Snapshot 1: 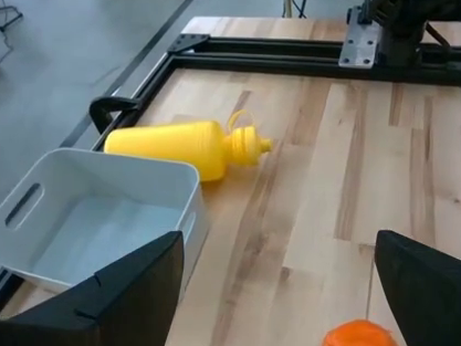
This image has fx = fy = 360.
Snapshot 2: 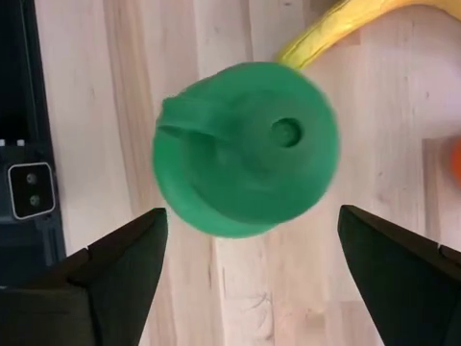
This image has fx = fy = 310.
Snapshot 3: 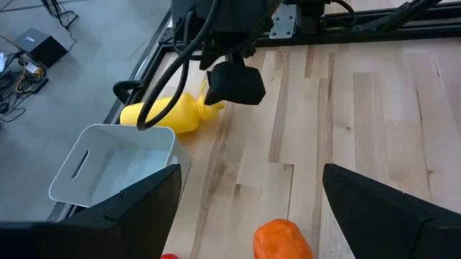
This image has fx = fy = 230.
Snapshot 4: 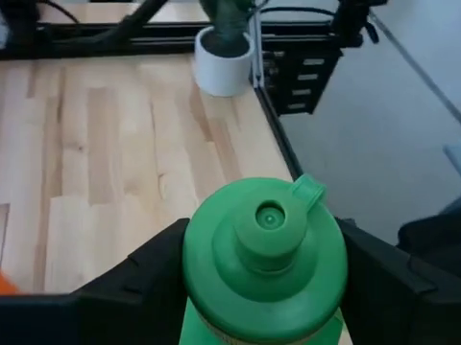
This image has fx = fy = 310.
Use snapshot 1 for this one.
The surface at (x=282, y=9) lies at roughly 2618 millimeters from the camera.
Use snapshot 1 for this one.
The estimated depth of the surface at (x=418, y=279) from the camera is 82 millimeters.
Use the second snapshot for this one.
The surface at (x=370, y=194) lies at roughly 259 millimeters from the camera.
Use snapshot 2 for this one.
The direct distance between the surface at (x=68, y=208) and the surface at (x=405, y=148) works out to 296 millimeters.
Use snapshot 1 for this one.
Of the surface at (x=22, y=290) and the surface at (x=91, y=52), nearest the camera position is the surface at (x=22, y=290).
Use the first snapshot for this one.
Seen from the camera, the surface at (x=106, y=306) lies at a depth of 62 millimeters.
